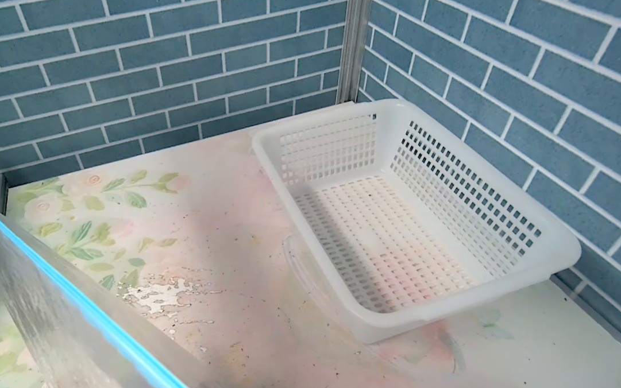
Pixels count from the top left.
Prompt: the depth at point (55, 1)?
Response: 57.5 cm.

Prompt: Next: point (504, 89) or point (157, 78), which is closer to the camera?
Response: Point (504, 89).

Prompt: So which is further, point (8, 349) or point (617, 364)?
Response: Point (617, 364).

Prompt: Would point (320, 95) be more than 60 cm from the camera in this shot? Yes or no?
Response: Yes.

Prompt: please estimate depth for point (173, 319)
Response: 45.5 cm.

Prompt: Between point (617, 364) and point (55, 1), what's the distance?
Response: 85.7 cm.

Prompt: How far is point (504, 89) to point (157, 78)?
Response: 54.9 cm.

